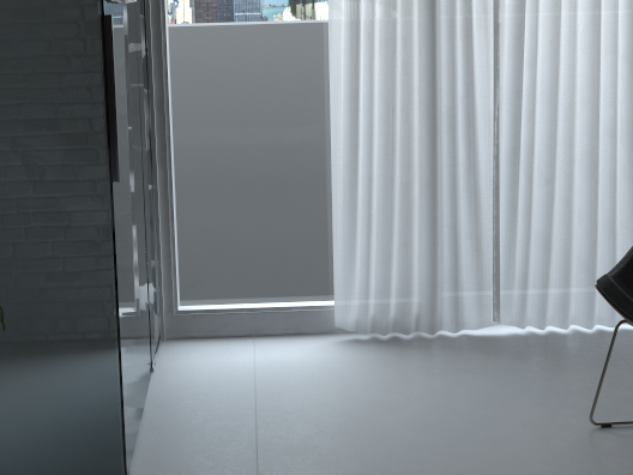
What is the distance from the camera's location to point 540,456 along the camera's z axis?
3.08 meters

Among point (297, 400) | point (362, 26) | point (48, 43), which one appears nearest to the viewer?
point (48, 43)

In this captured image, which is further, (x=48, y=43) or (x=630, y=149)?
(x=630, y=149)

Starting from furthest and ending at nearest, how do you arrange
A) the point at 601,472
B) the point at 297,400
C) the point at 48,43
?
the point at 297,400, the point at 601,472, the point at 48,43

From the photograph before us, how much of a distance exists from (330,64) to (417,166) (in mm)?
513

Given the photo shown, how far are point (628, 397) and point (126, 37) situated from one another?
195cm

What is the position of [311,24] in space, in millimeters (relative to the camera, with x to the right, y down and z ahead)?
(-20, -796, 3914)

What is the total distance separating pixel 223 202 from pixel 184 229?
0.61 ft

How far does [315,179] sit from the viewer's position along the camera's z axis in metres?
4.05

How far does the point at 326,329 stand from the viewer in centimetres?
414

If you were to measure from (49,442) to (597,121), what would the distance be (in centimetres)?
224

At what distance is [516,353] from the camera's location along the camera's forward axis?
3898 millimetres

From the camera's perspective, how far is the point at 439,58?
3883 millimetres

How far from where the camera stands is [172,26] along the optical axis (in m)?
3.88

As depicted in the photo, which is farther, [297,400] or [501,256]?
[501,256]

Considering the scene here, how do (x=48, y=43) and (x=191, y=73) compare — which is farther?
(x=191, y=73)

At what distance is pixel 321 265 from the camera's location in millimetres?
4136

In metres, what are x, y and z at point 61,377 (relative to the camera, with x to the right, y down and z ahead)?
(-0.68, 0.37, 2.85)

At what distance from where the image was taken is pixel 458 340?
159 inches

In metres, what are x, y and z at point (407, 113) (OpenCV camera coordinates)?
(0.33, -0.46, 3.88)

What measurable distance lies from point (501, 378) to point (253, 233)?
1081 mm

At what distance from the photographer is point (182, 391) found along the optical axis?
11.8 feet

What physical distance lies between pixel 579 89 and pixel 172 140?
1537 millimetres
